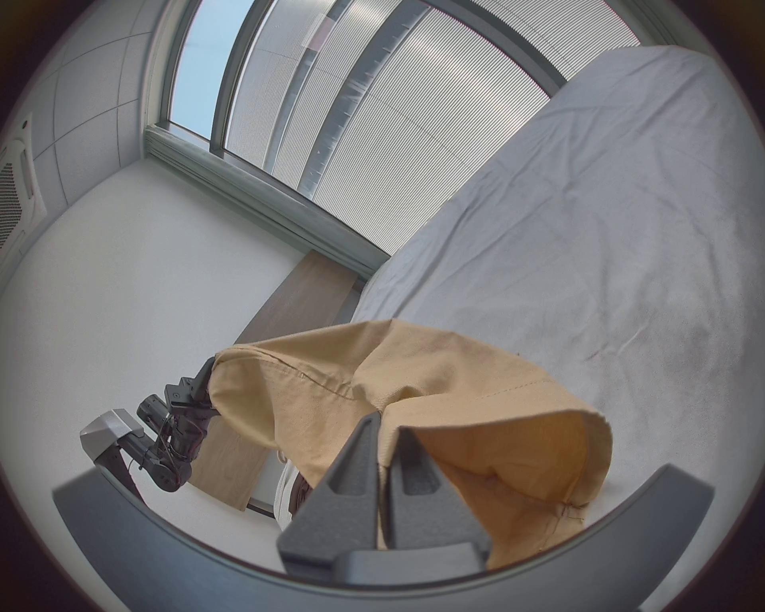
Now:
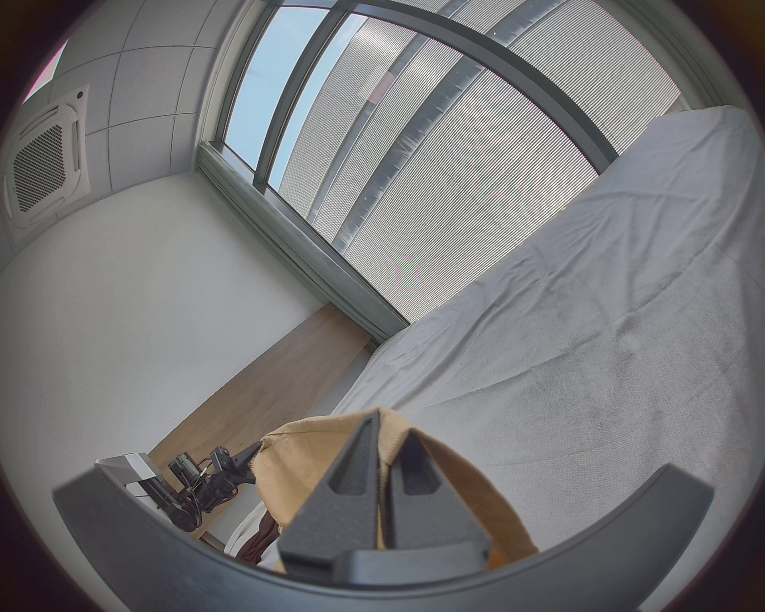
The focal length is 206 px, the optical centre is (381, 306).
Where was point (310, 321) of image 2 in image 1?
[297, 271]
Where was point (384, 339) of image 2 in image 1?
[370, 274]
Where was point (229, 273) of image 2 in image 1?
[206, 243]
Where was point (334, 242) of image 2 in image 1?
[300, 192]
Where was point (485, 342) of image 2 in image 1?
[466, 234]
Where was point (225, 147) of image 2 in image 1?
[172, 125]
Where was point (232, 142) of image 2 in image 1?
[178, 118]
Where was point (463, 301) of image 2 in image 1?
[439, 218]
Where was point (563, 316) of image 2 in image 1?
[524, 196]
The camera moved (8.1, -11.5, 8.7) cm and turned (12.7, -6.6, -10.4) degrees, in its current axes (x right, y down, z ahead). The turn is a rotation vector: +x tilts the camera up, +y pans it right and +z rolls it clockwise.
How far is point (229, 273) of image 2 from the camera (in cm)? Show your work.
In image 1: (206, 243)
Lens distortion: too large to triangulate
Depth ≈ 117.3 cm
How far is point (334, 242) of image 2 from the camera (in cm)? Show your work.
In image 1: (300, 192)
Lens distortion: too large to triangulate
Depth ≈ 137.3 cm
